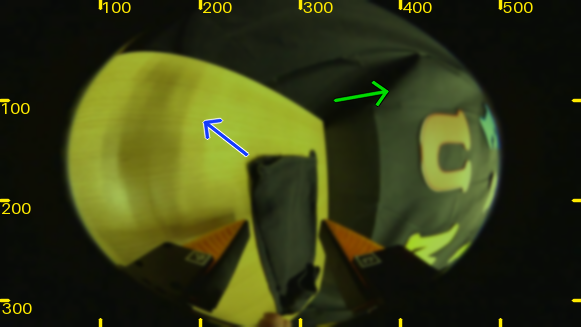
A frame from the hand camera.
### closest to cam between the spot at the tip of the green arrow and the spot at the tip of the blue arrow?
Of the spot at the tip of the green arrow and the spot at the tip of the blue arrow, the lower depth value goes to the spot at the tip of the blue arrow.

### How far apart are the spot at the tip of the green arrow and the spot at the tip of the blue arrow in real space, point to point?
From the spot at the tip of the green arrow to the spot at the tip of the blue arrow it is 49.0 centimetres.

